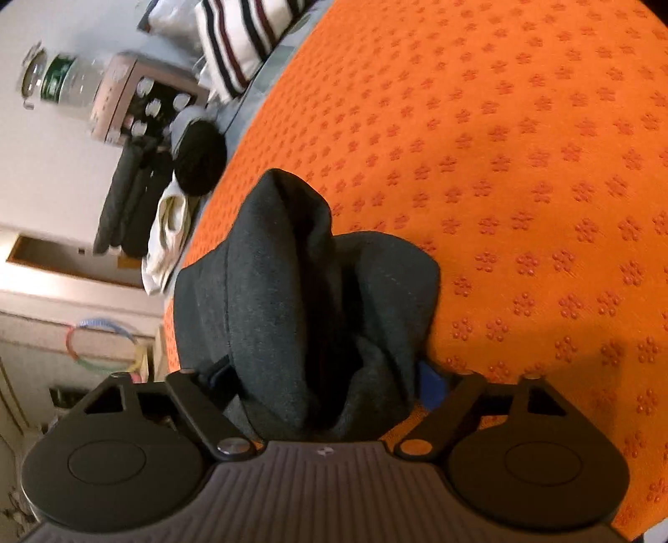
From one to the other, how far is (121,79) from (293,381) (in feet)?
3.128

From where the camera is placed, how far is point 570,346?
9.9 cm

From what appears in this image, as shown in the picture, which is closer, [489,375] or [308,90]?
[489,375]

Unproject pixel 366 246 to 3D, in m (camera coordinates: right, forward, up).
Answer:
(0.019, 0.150, 0.018)

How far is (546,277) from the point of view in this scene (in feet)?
0.369

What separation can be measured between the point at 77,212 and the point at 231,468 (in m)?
1.411

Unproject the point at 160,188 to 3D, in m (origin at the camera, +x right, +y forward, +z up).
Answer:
(-0.339, 0.548, 0.192)

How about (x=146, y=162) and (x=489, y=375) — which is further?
(x=146, y=162)

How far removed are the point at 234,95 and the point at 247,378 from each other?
0.573 m

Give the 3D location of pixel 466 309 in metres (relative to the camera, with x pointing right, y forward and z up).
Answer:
(0.068, 0.142, -0.013)

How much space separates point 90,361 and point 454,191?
3526mm

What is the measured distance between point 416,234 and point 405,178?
0.133 feet

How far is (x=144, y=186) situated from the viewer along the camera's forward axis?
0.539 metres

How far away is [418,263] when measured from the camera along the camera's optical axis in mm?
153

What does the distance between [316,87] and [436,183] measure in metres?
0.213

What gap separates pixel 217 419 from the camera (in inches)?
2.51

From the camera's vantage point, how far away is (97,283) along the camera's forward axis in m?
2.371

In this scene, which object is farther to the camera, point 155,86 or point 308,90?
point 155,86

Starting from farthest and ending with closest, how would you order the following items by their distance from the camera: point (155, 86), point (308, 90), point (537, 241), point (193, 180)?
point (155, 86) → point (193, 180) → point (308, 90) → point (537, 241)

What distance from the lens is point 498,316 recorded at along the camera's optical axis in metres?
0.128

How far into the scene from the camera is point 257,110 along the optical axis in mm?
417

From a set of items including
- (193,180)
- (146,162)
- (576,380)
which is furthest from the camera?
(146,162)

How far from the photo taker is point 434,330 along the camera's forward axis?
15.3 cm
